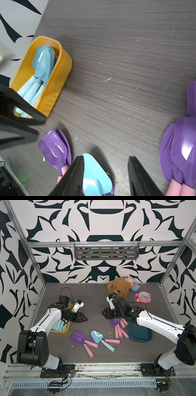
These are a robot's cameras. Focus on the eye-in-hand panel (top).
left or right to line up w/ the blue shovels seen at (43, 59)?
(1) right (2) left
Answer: 2
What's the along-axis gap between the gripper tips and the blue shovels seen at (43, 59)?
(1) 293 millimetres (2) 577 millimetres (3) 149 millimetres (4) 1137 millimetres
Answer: 1
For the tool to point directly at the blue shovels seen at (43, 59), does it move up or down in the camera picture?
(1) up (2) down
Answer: 1
